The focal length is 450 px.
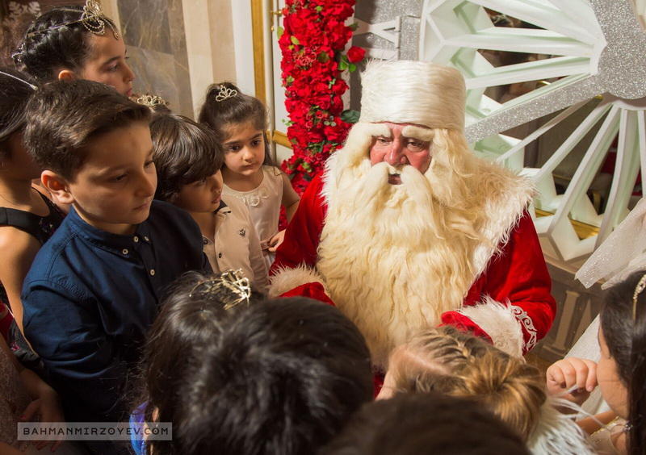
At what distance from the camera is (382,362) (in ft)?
5.52

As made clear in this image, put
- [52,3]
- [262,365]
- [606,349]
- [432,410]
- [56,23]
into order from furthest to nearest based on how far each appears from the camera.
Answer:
[52,3] > [56,23] > [606,349] > [262,365] > [432,410]

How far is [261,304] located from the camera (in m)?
0.81

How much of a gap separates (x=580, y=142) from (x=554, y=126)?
0.61ft

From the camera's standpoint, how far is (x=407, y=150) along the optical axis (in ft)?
5.45

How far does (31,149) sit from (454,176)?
52.1 inches

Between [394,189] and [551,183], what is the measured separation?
1.27 meters

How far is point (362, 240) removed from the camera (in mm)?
1736

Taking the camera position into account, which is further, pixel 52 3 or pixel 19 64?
pixel 52 3

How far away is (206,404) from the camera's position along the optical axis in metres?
0.69

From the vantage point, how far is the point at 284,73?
3.26 m

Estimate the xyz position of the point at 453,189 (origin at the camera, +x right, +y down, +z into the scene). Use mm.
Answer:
(474, -136, 1633)

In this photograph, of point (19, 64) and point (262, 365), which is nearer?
point (262, 365)

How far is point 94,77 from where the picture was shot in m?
2.04

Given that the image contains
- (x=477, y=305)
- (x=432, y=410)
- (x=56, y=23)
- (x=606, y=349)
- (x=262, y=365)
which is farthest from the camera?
(x=56, y=23)

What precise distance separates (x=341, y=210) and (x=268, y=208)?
0.82 meters

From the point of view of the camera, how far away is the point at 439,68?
5.17 ft

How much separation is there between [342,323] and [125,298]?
2.42 feet

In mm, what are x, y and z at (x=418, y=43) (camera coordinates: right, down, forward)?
(560, -1080, 2629)

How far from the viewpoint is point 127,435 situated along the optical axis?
1222 mm

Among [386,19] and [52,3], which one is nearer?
[386,19]

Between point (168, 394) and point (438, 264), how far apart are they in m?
1.08

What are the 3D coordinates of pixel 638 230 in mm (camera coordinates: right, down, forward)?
(1230, 11, 1753)
